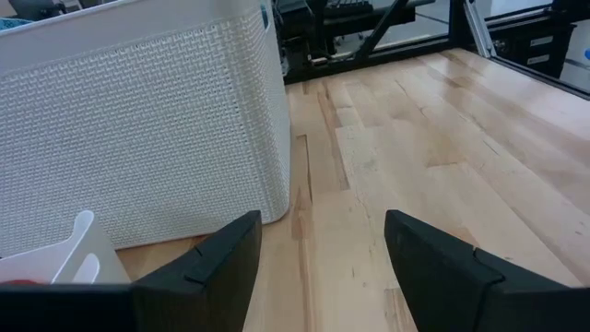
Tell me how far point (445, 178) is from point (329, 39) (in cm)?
90.6

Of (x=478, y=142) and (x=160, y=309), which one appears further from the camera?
(x=478, y=142)

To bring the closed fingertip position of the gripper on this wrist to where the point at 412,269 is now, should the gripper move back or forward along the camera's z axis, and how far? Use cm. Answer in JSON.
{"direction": "back", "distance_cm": 2.4}

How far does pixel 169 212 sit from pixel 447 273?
295 millimetres

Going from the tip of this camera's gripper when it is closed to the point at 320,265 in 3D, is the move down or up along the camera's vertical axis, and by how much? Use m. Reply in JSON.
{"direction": "down", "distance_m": 0.064}

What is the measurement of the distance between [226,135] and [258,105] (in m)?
0.039

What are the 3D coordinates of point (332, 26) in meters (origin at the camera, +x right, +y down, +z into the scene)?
(0.123, -0.506, 1.054)

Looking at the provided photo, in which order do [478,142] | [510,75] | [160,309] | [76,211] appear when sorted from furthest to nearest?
[510,75]
[478,142]
[76,211]
[160,309]

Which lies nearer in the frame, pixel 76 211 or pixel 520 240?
pixel 520 240

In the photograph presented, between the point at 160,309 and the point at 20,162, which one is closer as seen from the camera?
the point at 160,309

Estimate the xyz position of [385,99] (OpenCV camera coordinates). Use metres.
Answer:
(0.155, -0.123, 0.524)

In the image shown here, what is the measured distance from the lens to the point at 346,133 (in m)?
0.448

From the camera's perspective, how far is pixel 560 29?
66.5 centimetres

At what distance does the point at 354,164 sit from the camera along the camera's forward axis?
374 mm

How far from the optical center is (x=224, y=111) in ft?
0.819

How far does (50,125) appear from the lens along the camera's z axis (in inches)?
9.97

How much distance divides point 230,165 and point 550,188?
29.7 centimetres

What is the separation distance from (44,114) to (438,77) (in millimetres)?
581

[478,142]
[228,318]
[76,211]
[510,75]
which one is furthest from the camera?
[510,75]

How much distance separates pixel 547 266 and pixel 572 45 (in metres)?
0.752

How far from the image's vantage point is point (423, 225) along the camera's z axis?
0.091 metres

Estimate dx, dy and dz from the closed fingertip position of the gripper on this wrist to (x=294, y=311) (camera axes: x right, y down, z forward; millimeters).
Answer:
(-12, 89, 116)

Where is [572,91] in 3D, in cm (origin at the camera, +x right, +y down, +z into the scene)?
(38.5, -10.8, 41.5)

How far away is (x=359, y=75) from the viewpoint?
0.662 meters

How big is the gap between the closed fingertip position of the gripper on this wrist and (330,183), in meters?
0.243

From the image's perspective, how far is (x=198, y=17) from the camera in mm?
211

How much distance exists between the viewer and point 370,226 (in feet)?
0.924
